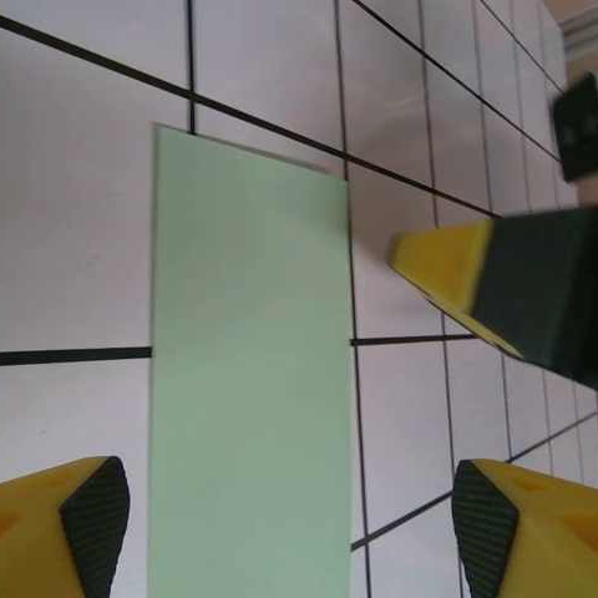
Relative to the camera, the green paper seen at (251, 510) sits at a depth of 19.7 centimeters.
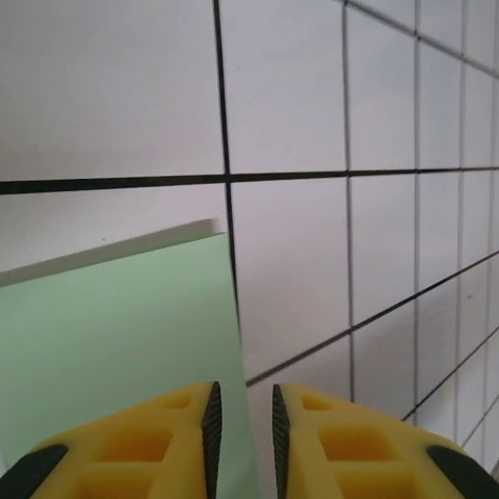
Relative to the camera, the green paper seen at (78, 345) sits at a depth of 14.2 centimeters.
